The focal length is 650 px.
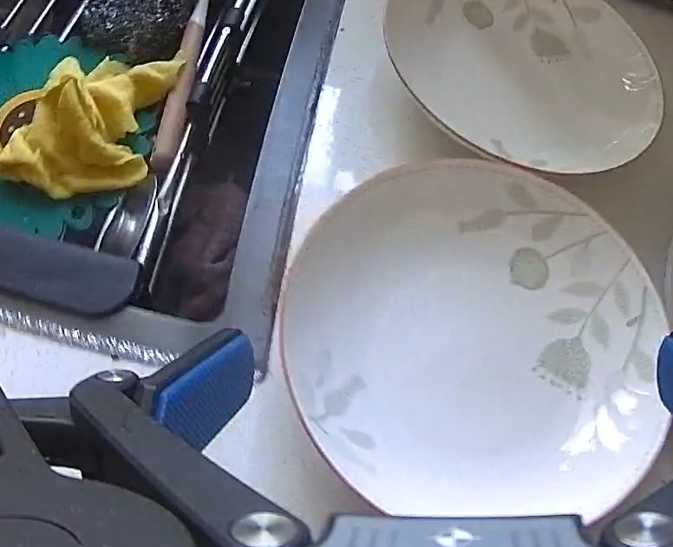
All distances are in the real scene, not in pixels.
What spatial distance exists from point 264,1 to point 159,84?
0.311 feet

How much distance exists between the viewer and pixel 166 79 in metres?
0.43

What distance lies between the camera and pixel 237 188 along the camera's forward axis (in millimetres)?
367

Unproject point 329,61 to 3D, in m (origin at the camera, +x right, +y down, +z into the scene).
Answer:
(-0.006, -0.128, 0.381)

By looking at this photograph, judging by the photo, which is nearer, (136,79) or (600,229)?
(600,229)

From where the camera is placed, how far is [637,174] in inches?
14.81

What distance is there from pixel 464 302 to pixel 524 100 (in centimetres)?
15.1

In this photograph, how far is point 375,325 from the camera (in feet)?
1.00

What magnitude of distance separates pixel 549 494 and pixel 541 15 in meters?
0.32

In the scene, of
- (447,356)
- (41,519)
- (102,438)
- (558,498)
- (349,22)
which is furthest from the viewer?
(349,22)

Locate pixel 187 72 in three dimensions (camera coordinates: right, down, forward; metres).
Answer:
(-0.108, -0.137, 0.434)

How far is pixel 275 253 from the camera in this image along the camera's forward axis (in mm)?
321

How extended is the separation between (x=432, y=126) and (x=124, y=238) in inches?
7.68

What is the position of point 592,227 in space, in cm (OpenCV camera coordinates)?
(13.1, -2.2, 31.5)

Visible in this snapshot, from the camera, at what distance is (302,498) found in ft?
0.89

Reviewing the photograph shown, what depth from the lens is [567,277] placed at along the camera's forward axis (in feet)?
1.05

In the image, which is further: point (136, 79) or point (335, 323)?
point (136, 79)

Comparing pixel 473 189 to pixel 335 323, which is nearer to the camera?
pixel 335 323

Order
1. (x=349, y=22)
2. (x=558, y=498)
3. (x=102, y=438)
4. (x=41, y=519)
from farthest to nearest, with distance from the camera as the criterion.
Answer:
(x=349, y=22), (x=558, y=498), (x=102, y=438), (x=41, y=519)

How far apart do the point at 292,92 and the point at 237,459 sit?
8.21 inches

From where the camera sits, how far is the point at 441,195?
1.049ft

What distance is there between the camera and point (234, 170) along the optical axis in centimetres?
37.8

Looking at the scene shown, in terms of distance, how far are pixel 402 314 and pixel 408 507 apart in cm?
9.9
